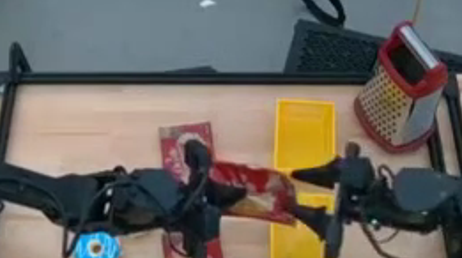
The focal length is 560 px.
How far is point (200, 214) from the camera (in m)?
0.76
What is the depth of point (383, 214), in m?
0.77
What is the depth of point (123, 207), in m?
0.74
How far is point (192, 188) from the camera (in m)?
0.82
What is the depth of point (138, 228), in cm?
78.5
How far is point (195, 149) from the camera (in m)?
0.79
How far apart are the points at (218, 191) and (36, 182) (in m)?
0.25
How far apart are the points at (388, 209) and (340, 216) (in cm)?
6.5
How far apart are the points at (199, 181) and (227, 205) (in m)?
0.07
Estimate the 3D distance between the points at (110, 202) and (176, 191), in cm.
10.2
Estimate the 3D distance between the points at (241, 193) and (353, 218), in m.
0.17
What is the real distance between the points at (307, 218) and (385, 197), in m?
0.11
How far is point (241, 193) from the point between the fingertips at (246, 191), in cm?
1.6
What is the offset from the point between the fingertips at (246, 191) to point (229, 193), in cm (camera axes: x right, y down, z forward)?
-2.9, 0.1, -2.9
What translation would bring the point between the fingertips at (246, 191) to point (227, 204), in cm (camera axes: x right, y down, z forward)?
-3.1, 1.7, -2.3
